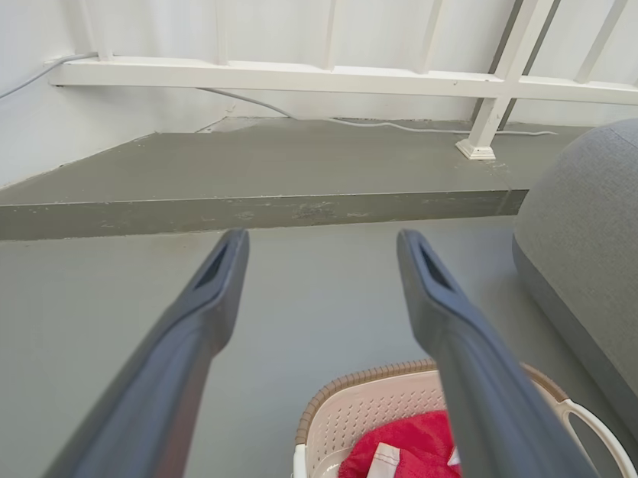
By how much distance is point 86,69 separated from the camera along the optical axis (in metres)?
0.528

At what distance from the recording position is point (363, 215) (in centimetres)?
69.3

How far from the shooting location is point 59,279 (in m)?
0.530

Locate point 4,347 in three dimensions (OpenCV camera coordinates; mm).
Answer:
(-393, 136, 448)

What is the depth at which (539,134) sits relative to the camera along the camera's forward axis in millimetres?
946

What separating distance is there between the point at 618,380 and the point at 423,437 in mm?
244

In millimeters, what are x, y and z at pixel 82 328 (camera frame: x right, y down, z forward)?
(-311, 119, 482)

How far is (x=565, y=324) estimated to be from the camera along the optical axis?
1.664ft

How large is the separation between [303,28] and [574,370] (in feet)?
2.437

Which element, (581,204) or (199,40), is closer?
(581,204)

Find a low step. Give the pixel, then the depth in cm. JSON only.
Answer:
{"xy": [248, 213], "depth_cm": 63.2}

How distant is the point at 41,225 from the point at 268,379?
42.8 cm

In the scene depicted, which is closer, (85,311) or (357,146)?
(85,311)

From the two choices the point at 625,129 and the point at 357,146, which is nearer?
the point at 625,129

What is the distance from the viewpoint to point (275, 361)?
1.598 feet

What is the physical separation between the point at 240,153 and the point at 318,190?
0.599ft

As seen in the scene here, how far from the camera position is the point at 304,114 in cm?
84.5

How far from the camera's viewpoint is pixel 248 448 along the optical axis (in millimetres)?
411
